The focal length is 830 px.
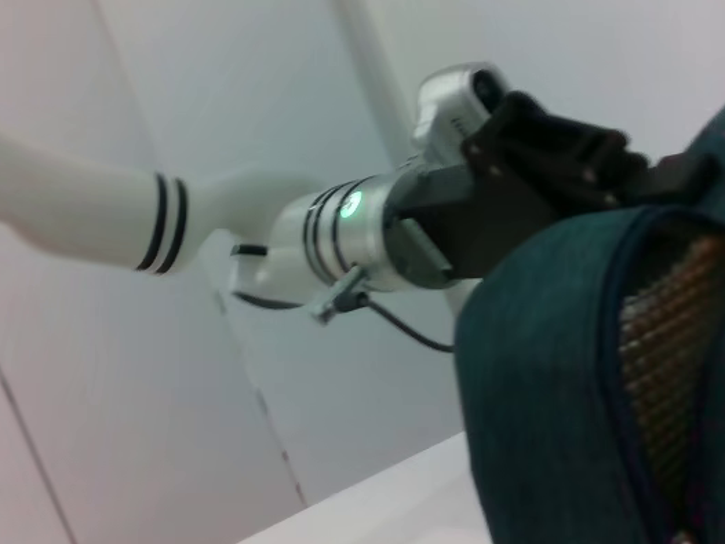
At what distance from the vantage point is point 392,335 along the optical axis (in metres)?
1.500

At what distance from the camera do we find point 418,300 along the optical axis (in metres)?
1.461

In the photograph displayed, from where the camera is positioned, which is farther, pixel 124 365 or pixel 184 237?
pixel 124 365

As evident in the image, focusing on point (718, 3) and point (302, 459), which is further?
point (302, 459)

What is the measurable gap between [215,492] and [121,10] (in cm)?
86.1

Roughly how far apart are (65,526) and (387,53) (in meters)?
0.970

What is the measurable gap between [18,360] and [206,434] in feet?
1.132

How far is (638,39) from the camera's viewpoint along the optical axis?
0.762 metres

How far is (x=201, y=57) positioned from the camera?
1.435 m

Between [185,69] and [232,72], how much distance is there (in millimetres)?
81

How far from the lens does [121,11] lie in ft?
4.703

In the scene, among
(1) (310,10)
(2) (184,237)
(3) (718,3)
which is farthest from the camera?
(1) (310,10)

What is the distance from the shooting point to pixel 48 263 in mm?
1456

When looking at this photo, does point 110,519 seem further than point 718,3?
Yes

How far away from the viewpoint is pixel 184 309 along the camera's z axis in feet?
4.934

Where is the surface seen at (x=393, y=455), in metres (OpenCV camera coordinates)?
(0.056, 0.333, 1.524)

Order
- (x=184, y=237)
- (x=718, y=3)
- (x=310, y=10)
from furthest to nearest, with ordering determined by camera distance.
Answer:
(x=310, y=10), (x=718, y=3), (x=184, y=237)

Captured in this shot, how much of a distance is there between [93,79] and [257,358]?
1.855 ft

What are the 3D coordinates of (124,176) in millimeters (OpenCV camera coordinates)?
(-130, -52, 456)

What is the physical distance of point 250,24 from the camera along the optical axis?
4.677 ft

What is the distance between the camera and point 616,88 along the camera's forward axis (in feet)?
2.686

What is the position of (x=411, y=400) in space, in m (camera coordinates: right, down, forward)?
(0.088, 0.232, 1.514)

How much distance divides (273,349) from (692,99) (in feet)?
3.095
